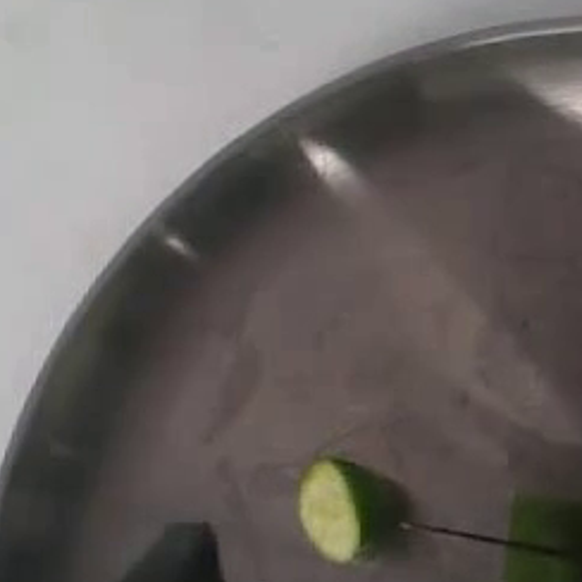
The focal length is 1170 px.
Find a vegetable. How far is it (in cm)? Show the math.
Pixel: (349, 504)
Edges: (308, 469), (380, 541)
Span in the image = sqrt((380 - 308)^2 + (541 - 469)^2) = 102 px
Physical span ≈ 2.2 cm
Depth = focal length * physical span / span in the image = 1170 * 2.2 / 102 = 25.2 cm
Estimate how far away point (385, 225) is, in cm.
27.2
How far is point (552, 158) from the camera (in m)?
0.266
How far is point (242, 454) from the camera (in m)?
0.270
